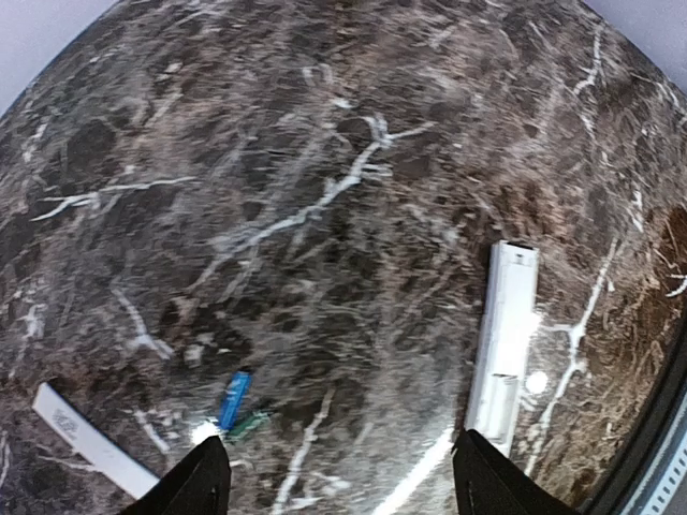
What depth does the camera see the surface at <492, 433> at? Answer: 0.217 meters
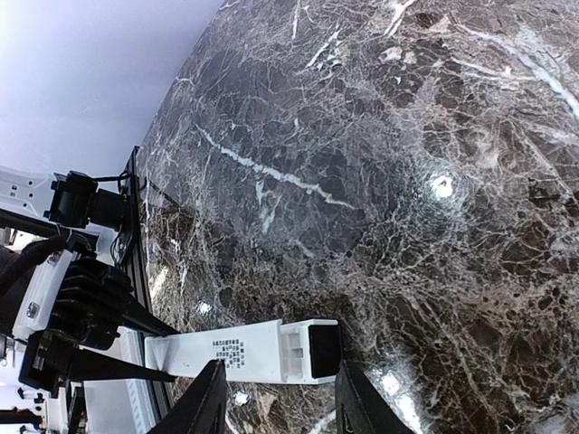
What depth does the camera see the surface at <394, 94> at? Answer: 0.155 meters
